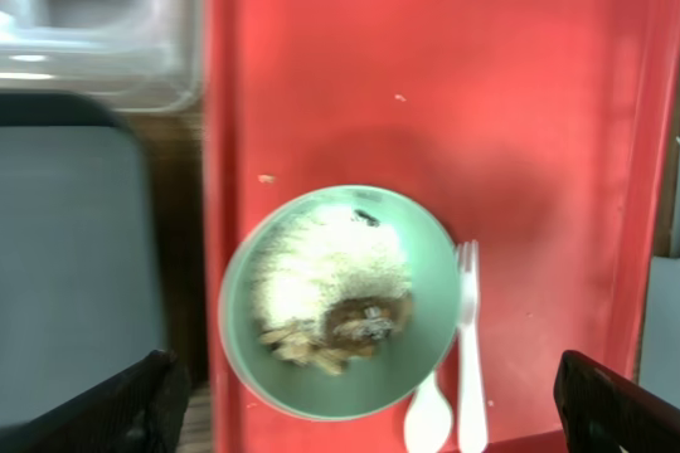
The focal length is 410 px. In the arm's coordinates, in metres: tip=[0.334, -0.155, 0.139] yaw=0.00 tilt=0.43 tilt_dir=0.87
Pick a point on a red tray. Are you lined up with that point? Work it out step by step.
Red tray: pixel (479, 105)
Going straight down, the gripper lands at: (300, 259)
Offset right in the picture ~ 0.112 m
Offset up in the picture ~ 0.090 m
Picture right, in the arm's axes = (cos(yaw), sin(yaw)) = (cos(0.00), sin(0.00)) = (1.000, 0.000)
Picture up, in the arm's axes = (-sin(yaw), cos(yaw)) = (0.000, 1.000)
Move = offset right * picture right + offset up * picture up = 0.112 * (1.000, 0.000) + 0.090 * (0.000, 1.000) = (0.112, 0.090) m
Target = tip + move = (0.334, -0.155) + (0.112, 0.090) = (0.446, -0.065) m
Length of the move = sqrt(0.112**2 + 0.090**2) = 0.144 m
Lined up (within 0.02 m)? 0.144 >= 0.02, so no
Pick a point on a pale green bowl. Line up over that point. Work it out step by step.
Pale green bowl: pixel (314, 395)
Going straight down, the gripper lands at: (300, 259)
Offset right in the picture ~ 0.004 m
Offset up in the picture ~ -0.069 m
Picture right, in the arm's axes = (cos(yaw), sin(yaw)) = (cos(0.00), sin(0.00)) = (1.000, 0.000)
Picture up, in the arm's axes = (-sin(yaw), cos(yaw)) = (0.000, 1.000)
Move = offset right * picture right + offset up * picture up = 0.004 * (1.000, 0.000) + (-0.069) * (0.000, 1.000) = (0.004, -0.069) m
Target = tip + move = (0.334, -0.155) + (0.004, -0.069) = (0.338, -0.224) m
Length of the move = sqrt(0.004**2 + (-0.069)**2) = 0.069 m
Already lined up (within 0.02 m)? 0.069 >= 0.02, so no
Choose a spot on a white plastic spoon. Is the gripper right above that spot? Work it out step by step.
White plastic spoon: pixel (428, 417)
Going straight down, the gripper lands at: (300, 259)
Offset right in the picture ~ 0.084 m
Offset up in the picture ~ -0.113 m
Picture right, in the arm's axes = (cos(yaw), sin(yaw)) = (cos(0.00), sin(0.00)) = (1.000, 0.000)
Picture up, in the arm's axes = (-sin(yaw), cos(yaw)) = (0.000, 1.000)
Move = offset right * picture right + offset up * picture up = 0.084 * (1.000, 0.000) + (-0.113) * (0.000, 1.000) = (0.084, -0.113) m
Target = tip + move = (0.334, -0.155) + (0.084, -0.113) = (0.418, -0.268) m
Length of the move = sqrt(0.084**2 + (-0.113)**2) = 0.141 m
Lined up (within 0.02 m)? 0.141 >= 0.02, so no
